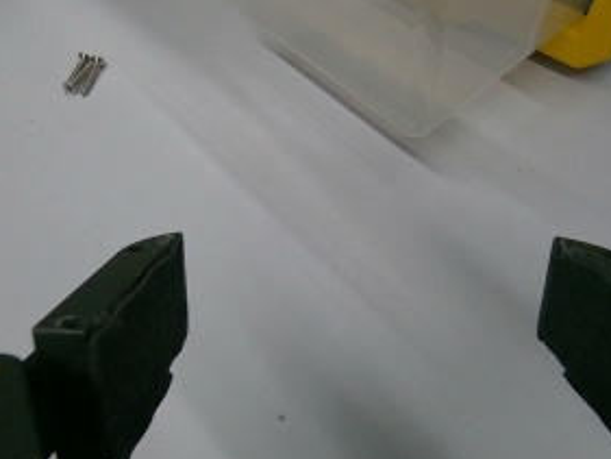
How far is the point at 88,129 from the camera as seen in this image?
0.742 feet

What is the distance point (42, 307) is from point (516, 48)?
21.1 cm

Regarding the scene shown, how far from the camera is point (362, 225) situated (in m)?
0.18

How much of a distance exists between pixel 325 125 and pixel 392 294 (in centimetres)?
8.6

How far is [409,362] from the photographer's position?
15.2 cm

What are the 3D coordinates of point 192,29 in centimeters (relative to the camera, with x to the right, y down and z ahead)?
(-6.2, -11.1, 26.1)

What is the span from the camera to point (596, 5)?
18.9 centimetres

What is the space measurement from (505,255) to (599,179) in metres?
0.05

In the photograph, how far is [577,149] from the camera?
0.19 metres

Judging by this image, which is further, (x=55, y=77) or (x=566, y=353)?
(x=55, y=77)

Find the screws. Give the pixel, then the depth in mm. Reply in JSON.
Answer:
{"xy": [83, 72], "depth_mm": 248}

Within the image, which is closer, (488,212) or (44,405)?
(44,405)

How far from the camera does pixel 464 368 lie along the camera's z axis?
149mm

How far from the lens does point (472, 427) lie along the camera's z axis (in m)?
0.14

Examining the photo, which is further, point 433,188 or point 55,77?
point 55,77

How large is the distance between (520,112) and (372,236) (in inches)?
3.59

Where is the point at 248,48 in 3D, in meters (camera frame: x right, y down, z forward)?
(-0.029, -0.094, 0.246)

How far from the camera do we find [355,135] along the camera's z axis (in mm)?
206
